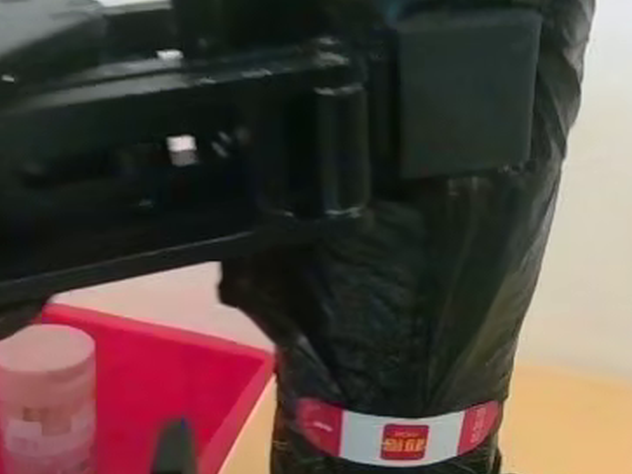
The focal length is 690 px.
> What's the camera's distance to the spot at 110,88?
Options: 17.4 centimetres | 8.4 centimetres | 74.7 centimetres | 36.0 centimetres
8.4 centimetres
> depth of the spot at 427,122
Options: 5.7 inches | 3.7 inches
3.7 inches
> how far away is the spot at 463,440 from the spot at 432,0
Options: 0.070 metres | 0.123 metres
0.070 metres
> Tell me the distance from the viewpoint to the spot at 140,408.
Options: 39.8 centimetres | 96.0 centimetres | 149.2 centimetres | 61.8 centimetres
39.8 centimetres
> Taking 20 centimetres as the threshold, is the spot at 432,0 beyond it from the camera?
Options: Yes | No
No
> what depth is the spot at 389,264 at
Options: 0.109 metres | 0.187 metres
0.109 metres
